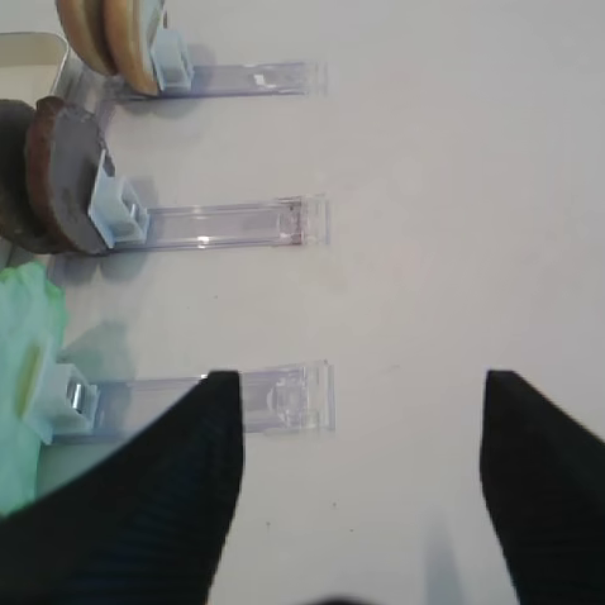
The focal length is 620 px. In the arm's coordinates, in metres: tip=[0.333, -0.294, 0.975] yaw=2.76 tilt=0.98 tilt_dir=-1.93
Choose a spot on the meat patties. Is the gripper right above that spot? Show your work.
Meat patties: at (34, 177)
Spot straight below the gripper: (375, 582)
Error right in the picture ≈ -0.173 m
Error up in the picture ≈ 0.181 m
Picture right, in the arm's axes = (cos(yaw), sin(yaw)) = (cos(2.76), sin(2.76)) = (-0.928, 0.372)
Picture up, in the arm's axes = (-sin(yaw), cos(yaw)) = (-0.372, -0.928)
Move = error right × picture right + error up × picture up = -0.173 × (-0.928, 0.372) + 0.181 × (-0.372, -0.928) = (0.093, -0.232) m
Target = tip + move = (0.333, -0.294) + (0.093, -0.232) = (0.426, -0.526) m
Distance to move = √(0.093² + (-0.232)²) = 0.250 m
Lined up (within 0.02 m)? 0.250 ≥ 0.02, so no
